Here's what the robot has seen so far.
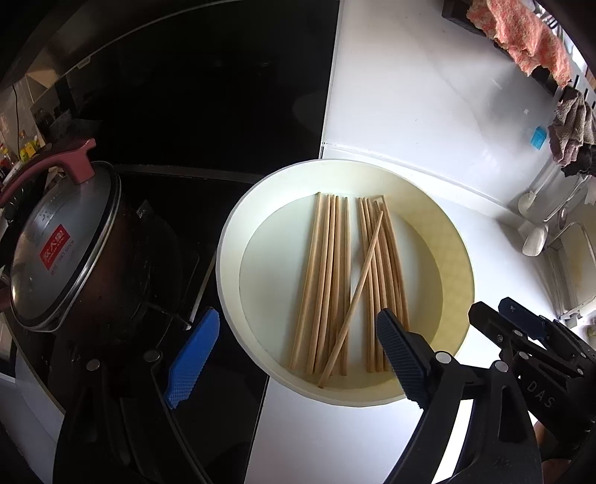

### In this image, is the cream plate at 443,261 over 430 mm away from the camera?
No

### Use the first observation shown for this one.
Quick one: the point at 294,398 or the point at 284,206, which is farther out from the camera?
The more distant is the point at 284,206.

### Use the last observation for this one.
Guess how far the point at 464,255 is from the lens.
The point at 464,255 sits about 223 mm away.

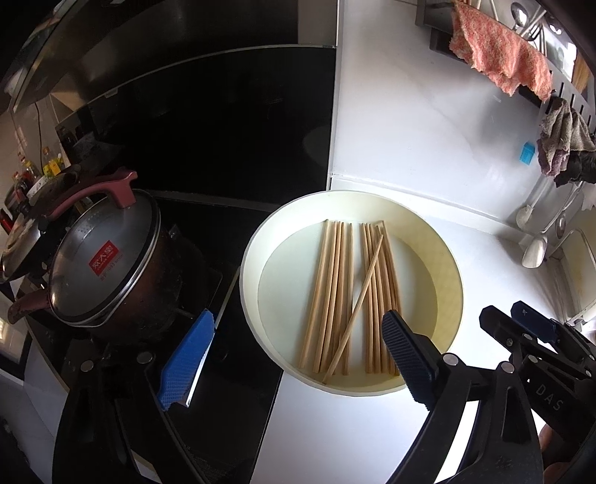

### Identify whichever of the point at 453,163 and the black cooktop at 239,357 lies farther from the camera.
Probably the point at 453,163.

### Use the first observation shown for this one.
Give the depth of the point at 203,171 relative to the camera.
Estimated at 363 mm.

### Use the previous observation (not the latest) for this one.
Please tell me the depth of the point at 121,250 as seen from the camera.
Depth: 150 mm.

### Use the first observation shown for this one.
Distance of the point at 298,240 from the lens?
It's roughly 280 mm from the lens.

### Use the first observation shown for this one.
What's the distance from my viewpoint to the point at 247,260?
The point at 247,260 sits about 260 mm away.

